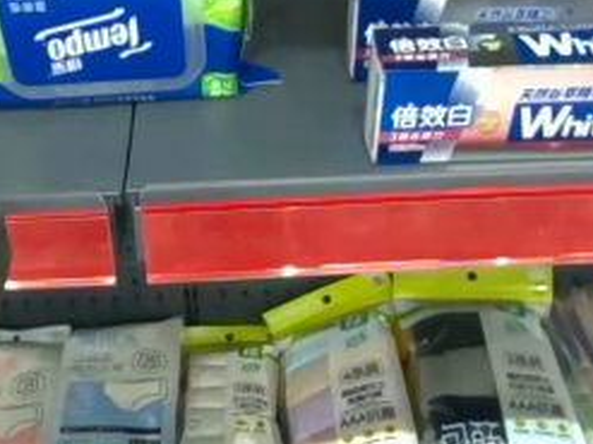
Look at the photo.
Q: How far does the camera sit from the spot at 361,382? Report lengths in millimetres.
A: 741 mm.
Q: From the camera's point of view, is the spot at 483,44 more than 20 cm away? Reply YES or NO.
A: YES.
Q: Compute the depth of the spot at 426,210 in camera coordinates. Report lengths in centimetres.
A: 40.1 cm.
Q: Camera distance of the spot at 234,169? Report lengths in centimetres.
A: 40.1 cm.
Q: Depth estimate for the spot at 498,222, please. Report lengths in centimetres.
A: 40.8 cm.
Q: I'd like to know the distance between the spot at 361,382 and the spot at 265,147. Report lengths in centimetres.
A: 38.3 cm.
